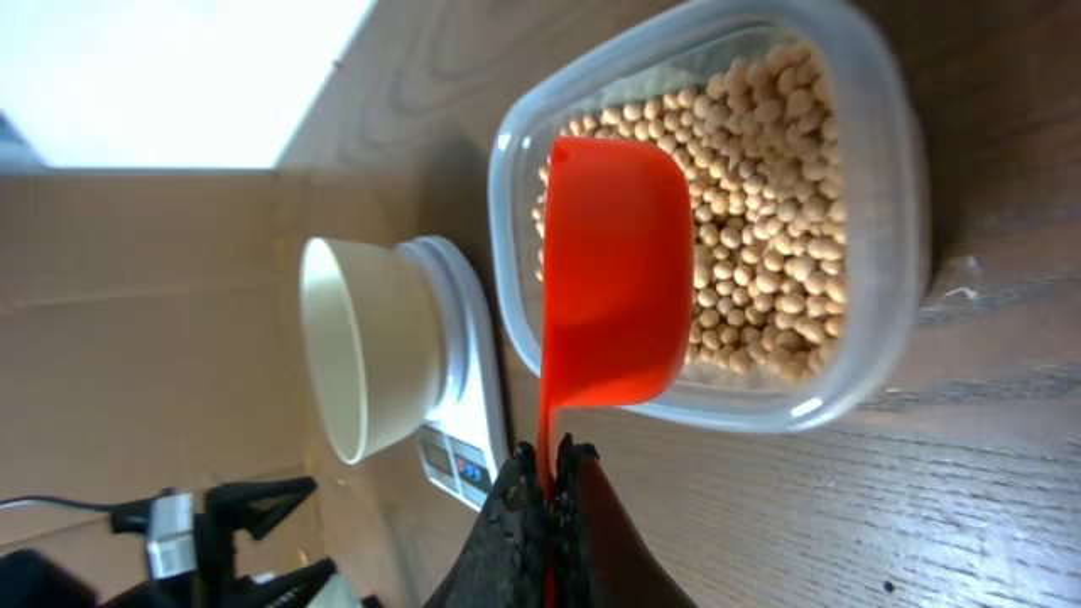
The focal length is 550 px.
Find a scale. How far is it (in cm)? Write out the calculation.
Pixel: (463, 431)
Endpoints: (438, 236), (469, 505)
Size in the image = sqrt((469 - 438)^2 + (505 - 236)^2) = 271 px
True size: about 21.8 cm
Distance = focal length * true size / size in the image = 550 * 21.8 / 271 = 44.2 cm
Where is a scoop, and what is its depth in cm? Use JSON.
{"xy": [617, 208], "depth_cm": 9.7}
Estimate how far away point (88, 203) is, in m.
0.939
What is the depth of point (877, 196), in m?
0.121
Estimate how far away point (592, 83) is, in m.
0.186
